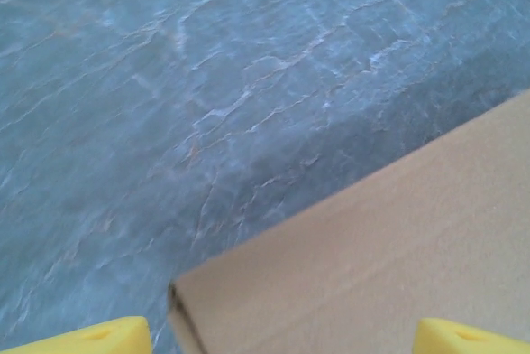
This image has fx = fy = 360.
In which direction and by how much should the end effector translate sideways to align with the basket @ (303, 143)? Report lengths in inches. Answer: I can't tell, because I don't see any basket.
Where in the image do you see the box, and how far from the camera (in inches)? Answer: (398, 283), 6.6 in
